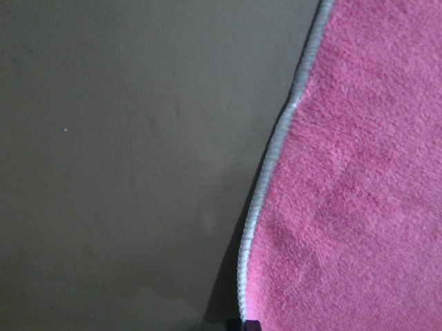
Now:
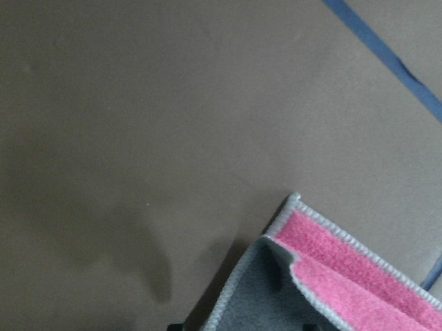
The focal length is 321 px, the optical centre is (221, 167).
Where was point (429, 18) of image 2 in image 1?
out of view
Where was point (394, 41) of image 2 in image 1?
out of view
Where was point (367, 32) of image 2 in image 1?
out of view
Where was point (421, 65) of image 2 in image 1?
out of view
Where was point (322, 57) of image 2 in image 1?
out of view
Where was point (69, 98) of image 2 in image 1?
out of view
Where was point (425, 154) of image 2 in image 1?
out of view
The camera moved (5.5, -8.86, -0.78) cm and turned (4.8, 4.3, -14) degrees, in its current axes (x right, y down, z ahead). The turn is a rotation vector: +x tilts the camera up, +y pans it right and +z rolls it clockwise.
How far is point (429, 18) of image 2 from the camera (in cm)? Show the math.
In image 1: out of view, so can't triangulate
Depth ≈ 20.5 cm
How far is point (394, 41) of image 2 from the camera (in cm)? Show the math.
In image 1: out of view, so can't triangulate
Depth ≈ 20.0 cm
